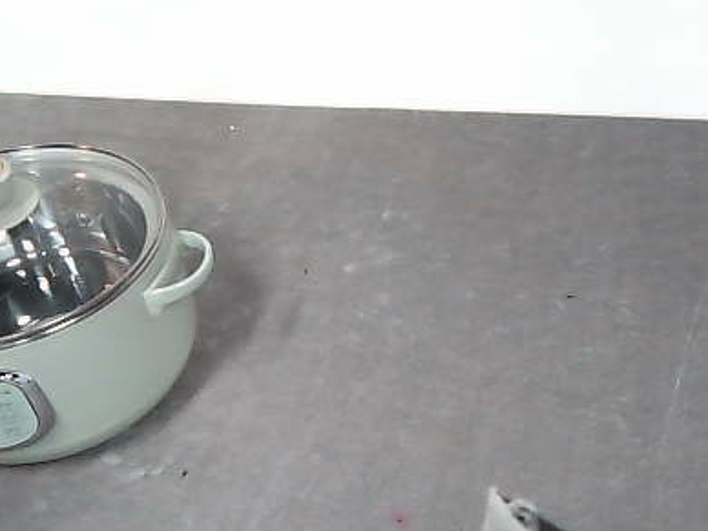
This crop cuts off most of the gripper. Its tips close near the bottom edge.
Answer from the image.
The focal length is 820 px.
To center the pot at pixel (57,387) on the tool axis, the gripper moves 12.5 cm to the left and 14.4 cm down.
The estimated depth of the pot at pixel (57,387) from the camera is 54.7 cm.
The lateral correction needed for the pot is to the left.
